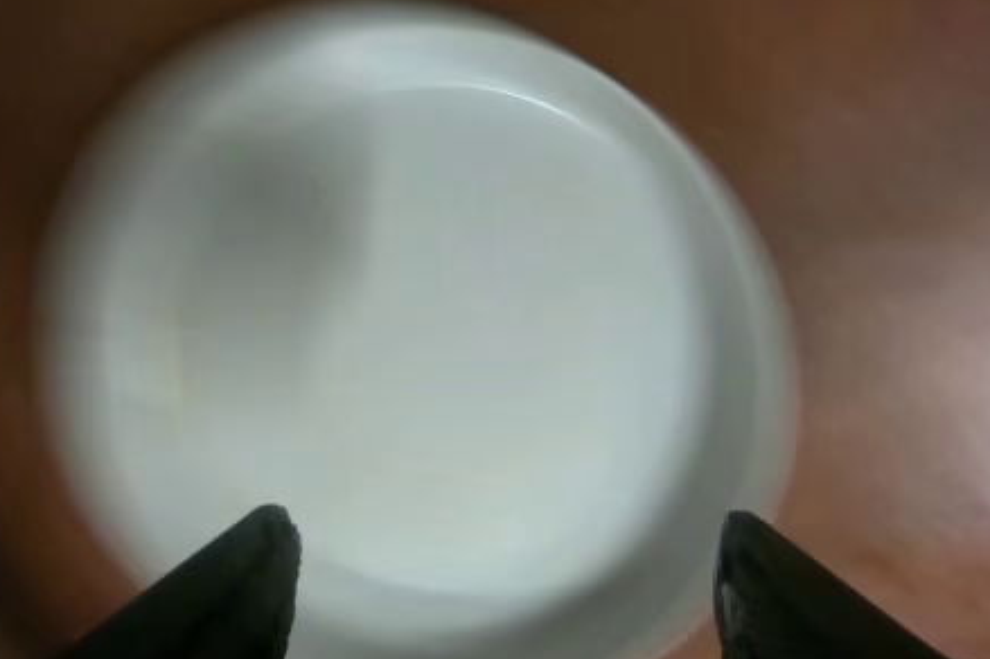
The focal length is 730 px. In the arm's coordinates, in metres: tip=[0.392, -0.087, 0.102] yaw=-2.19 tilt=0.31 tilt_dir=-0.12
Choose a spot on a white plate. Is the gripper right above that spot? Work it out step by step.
White plate: pixel (420, 328)
Where the gripper would land: (561, 345)
Error right in the picture ~ -0.040 m
Error up in the picture ~ 0.002 m
Picture right, in the arm's axes = (cos(yaw), sin(yaw)) = (cos(-2.19), sin(-2.19)) = (-0.580, -0.814)
Picture up, in the arm's axes = (-sin(yaw), cos(yaw)) = (0.814, -0.580)
Move = error right * picture right + error up * picture up = -0.040 * (-0.580, -0.814) + 0.002 * (0.814, -0.580) = (0.025, 0.031) m
New position = tip + move = (0.392, -0.087) + (0.025, 0.031) = (0.417, -0.056) m
Distance to move = sqrt(0.025**2 + 0.031**2) = 0.040 m
Lined up (within 0.02 m)? 0.040 >= 0.02, so no
